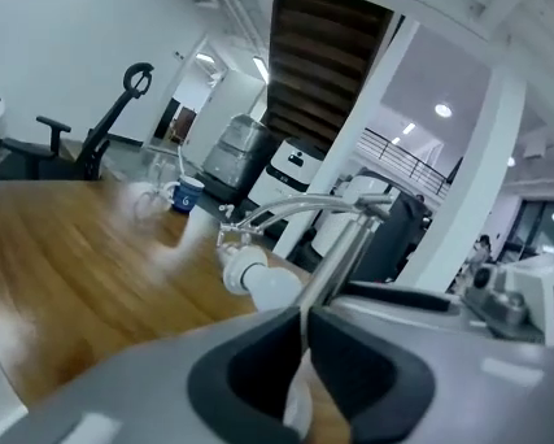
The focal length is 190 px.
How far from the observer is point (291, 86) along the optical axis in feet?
6.984

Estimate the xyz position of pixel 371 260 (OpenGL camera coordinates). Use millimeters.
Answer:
(679, -287, -1303)

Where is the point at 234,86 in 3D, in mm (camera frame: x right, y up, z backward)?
(-812, 2369, -2995)

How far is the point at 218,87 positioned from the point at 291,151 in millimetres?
2495

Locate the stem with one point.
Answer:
[337, 256]

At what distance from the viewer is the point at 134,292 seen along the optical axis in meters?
0.235

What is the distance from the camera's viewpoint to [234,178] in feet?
7.098

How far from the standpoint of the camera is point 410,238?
4.031ft

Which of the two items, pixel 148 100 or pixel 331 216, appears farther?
pixel 148 100

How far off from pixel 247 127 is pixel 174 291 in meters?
2.146

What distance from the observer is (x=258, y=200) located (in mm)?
1908

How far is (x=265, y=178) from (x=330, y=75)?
1.391 m

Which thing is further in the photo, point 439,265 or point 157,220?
point 439,265

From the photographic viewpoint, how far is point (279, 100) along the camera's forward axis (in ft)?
8.014

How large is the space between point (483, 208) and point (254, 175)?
83.73 inches

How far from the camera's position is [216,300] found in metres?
0.310

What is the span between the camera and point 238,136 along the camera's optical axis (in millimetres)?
2108

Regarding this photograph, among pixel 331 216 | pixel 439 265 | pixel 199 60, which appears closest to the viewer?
pixel 439 265
